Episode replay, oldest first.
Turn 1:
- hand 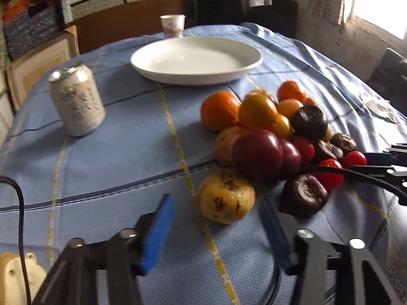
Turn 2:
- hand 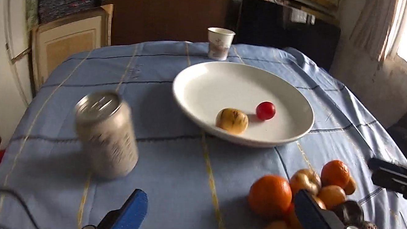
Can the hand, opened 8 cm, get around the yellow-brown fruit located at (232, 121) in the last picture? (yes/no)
yes
